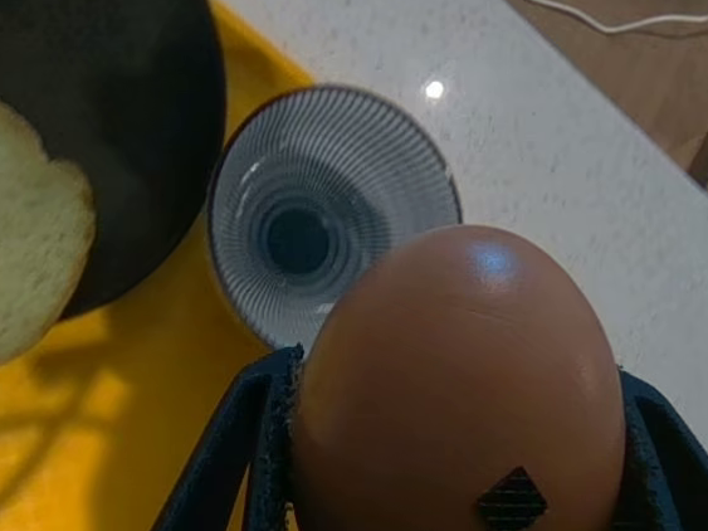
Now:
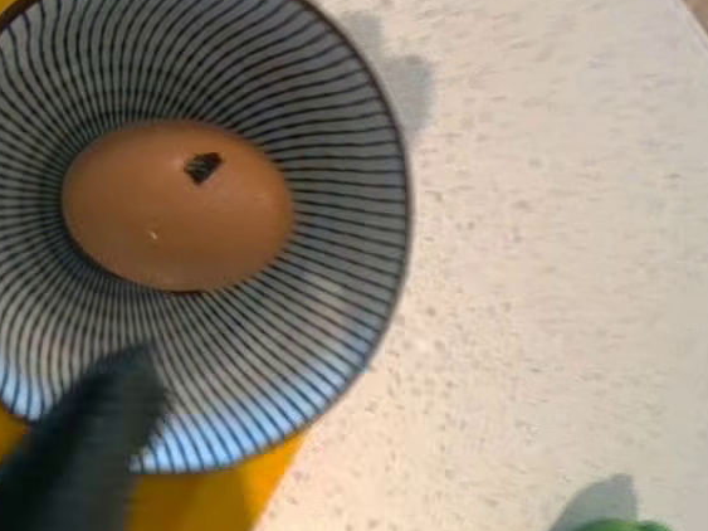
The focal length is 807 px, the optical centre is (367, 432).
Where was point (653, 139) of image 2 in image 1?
[644, 231]
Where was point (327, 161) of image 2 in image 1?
[415, 208]
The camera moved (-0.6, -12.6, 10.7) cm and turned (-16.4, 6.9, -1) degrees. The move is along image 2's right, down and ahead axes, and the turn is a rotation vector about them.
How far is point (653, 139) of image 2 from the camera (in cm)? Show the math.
In image 1: (644, 231)
Lens distortion: small
Without the rotation = (644, 231) rotated by (16.4, -6.9, 1) degrees = (571, -24)
Shift in y = -24 - 139 = -163 px
Pixels from centre = -24 - 432 = -456 px
Depth = (focal length * move down - pixels from centre * move ahead) / shift = (807 * (-12.6) - (-456) * 10.7) / (-163) = (-10168.2 - (-4879.2)) / (-163) = -5289 / (-163) = 32.4 cm
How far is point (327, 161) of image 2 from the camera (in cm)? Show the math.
In image 1: (415, 208)
Lens distortion: small
Without the rotation = (415, 208) rotated by (16.4, -6.9, 1) degrees = (324, -71)
Shift in y = -71 - 161 = -232 px
Pixels from centre = -71 - 432 = -503 px
Depth = (focal length * move down - pixels from centre * move ahead) / shift = (807 * (-12.6) - (-503) * 10.7) / (-232) = (-10168.2 - (-5382.1)) / (-232) = -4786.1 / (-232) = 20.6 cm
